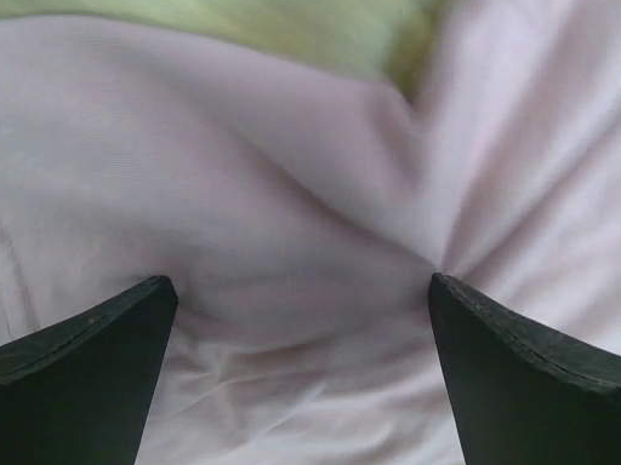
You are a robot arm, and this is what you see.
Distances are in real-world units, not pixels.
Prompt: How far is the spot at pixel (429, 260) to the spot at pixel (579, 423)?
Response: 3.2 inches

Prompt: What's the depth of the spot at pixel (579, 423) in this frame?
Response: 2.6 inches

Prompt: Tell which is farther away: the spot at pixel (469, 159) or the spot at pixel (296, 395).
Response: the spot at pixel (296, 395)

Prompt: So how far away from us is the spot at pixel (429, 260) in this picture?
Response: 5.7 inches

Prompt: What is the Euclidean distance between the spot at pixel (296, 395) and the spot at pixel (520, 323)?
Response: 3.4 inches

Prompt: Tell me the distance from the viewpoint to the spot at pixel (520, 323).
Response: 3.9 inches

